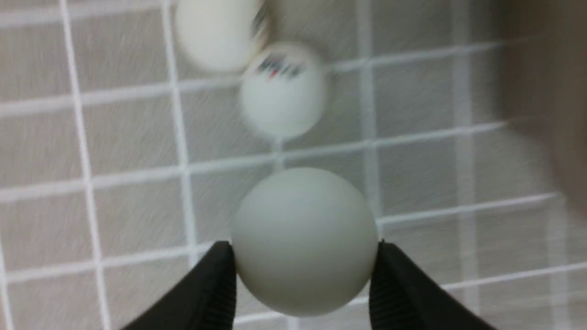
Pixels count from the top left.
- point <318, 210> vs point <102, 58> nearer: Point <318, 210>.
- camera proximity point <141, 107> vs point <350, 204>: Point <350, 204>.
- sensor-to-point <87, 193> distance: 21 centimetres.
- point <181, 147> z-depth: 21 centimetres.
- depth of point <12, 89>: 20 centimetres.
